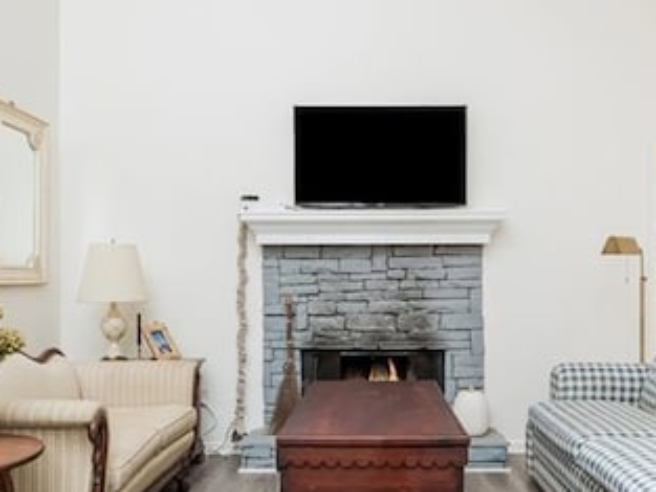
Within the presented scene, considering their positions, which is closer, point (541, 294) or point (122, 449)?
point (122, 449)

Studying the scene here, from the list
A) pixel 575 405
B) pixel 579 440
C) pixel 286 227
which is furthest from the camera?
pixel 286 227

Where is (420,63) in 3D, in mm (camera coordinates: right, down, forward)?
(639, -1229, 4594)

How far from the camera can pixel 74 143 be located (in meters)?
4.77

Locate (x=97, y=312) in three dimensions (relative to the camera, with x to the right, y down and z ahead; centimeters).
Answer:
(-159, 48, 471)

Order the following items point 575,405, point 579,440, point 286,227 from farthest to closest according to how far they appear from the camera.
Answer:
point 286,227 → point 575,405 → point 579,440

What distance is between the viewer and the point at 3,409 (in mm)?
2527

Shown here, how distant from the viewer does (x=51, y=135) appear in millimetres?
4683

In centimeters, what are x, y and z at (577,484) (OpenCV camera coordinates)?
(112, 107, 284)

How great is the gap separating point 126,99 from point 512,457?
358cm

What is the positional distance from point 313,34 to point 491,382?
2.67 meters

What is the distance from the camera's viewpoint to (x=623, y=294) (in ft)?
14.6

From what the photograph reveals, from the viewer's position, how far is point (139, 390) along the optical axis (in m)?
4.01

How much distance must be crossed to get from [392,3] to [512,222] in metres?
1.70

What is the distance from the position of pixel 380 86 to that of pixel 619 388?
248 centimetres

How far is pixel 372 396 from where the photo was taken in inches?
117

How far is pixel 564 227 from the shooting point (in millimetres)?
4479

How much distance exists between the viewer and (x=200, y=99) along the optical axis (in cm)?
471

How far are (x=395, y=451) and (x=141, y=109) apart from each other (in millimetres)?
3372

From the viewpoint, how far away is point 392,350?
14.7 ft

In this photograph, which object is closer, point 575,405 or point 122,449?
point 122,449

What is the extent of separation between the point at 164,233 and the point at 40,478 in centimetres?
233
